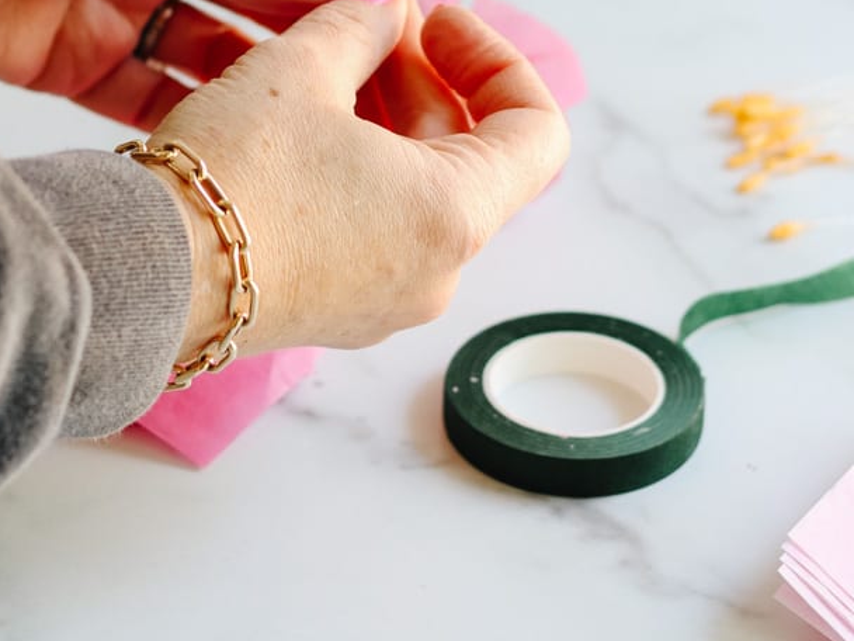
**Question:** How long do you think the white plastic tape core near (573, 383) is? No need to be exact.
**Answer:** Roughly 6 cm.

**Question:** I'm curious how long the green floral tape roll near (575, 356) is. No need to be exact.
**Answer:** Roughly 8 cm.

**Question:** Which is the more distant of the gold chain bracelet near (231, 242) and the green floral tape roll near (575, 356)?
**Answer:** The green floral tape roll.

